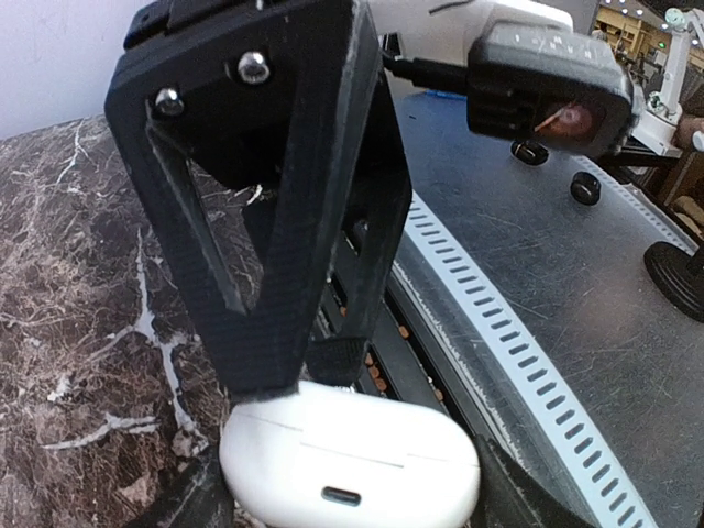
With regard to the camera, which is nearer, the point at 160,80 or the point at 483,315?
the point at 160,80

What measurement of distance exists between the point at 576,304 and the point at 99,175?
460mm

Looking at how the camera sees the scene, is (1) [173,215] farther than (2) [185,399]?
No

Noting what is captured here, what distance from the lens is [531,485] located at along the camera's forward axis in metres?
0.065

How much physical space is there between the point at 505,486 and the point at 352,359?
0.197ft

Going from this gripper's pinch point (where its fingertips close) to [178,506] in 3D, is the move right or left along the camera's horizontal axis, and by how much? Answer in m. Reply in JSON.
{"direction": "left", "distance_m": 0.037}

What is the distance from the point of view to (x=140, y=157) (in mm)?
73

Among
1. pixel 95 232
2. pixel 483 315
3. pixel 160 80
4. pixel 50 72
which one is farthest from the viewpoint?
pixel 50 72

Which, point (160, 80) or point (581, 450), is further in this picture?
point (581, 450)

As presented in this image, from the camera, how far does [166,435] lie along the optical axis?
6.47 inches

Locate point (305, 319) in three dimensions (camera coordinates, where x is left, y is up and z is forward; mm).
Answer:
(7, -9, 65)

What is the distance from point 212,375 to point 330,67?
0.177 meters

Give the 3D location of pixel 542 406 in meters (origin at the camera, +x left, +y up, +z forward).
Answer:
(-0.120, -0.084, 0.194)

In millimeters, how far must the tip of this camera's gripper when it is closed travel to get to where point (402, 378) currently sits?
118

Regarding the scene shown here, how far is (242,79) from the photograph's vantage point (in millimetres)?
70

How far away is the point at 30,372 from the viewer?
0.558 ft

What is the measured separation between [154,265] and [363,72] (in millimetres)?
230

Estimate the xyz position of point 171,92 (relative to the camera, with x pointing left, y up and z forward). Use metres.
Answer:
(0.037, 0.038, 0.071)

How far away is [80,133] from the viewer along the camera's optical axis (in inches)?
15.71

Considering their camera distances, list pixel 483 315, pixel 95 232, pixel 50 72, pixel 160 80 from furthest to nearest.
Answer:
pixel 50 72 → pixel 95 232 → pixel 483 315 → pixel 160 80

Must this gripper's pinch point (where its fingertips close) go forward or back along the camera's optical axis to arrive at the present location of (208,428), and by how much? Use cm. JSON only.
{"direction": "forward", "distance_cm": 7.9}

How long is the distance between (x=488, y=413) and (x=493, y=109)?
160mm

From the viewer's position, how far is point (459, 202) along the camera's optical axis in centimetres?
34.2

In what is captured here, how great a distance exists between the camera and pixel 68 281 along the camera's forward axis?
0.741ft

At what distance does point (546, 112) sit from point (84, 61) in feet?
2.121

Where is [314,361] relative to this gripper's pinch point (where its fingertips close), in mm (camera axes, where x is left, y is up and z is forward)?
(12, 23, 29)

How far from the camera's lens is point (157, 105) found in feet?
0.236
